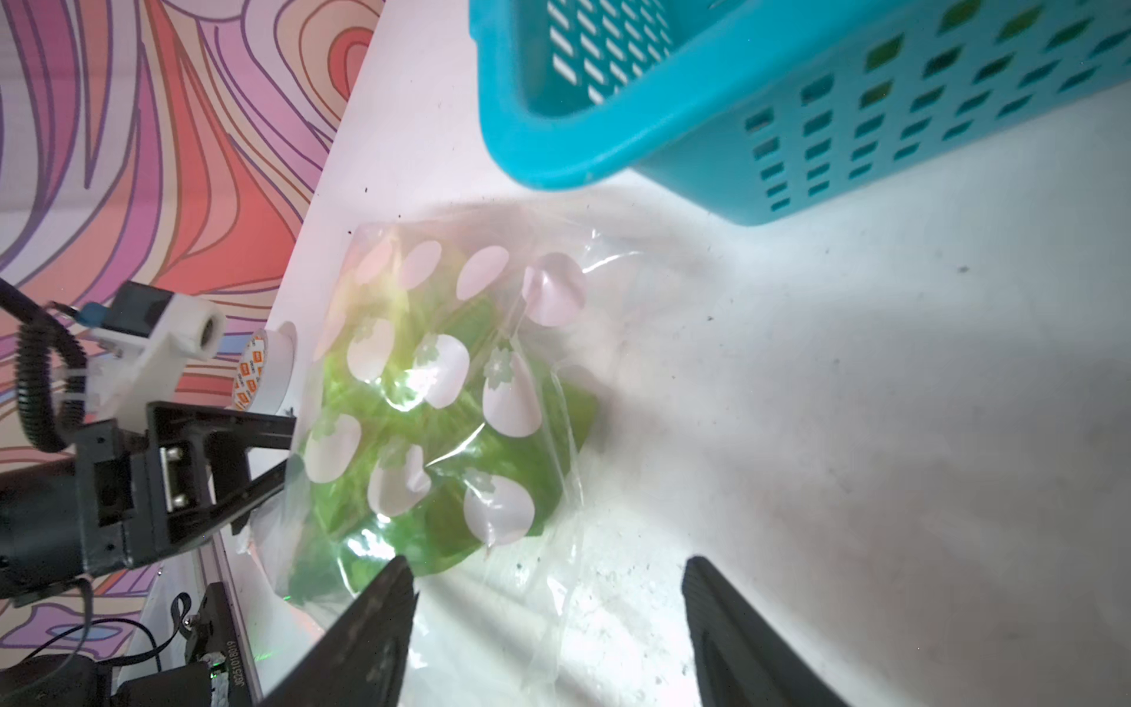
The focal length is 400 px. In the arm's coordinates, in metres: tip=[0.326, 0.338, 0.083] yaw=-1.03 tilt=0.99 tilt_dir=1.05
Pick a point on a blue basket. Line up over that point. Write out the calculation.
Blue basket: pixel (748, 121)
Spot straight below the gripper: (662, 554)
Offset right in the picture ≈ 0.060 m
Offset up in the picture ≈ 0.090 m
Picture right, in the arm's axes = (cos(yaw), sin(yaw)) = (cos(-1.03), sin(-1.03)) = (0.515, -0.857)
Picture up, in the arm's axes = (-sin(yaw), cos(yaw)) = (0.857, 0.515)
Move = offset right × picture right + offset up × picture up = 0.060 × (0.515, -0.857) + 0.090 × (0.857, 0.515) = (0.108, -0.005) m
Goal = tip + move = (0.326, 0.338) + (0.108, -0.005) = (0.434, 0.333) m
Distance to move = √(0.108² + (-0.005)²) = 0.108 m
Lined up already (within 0.02 m)? 0.108 ≥ 0.02, so no
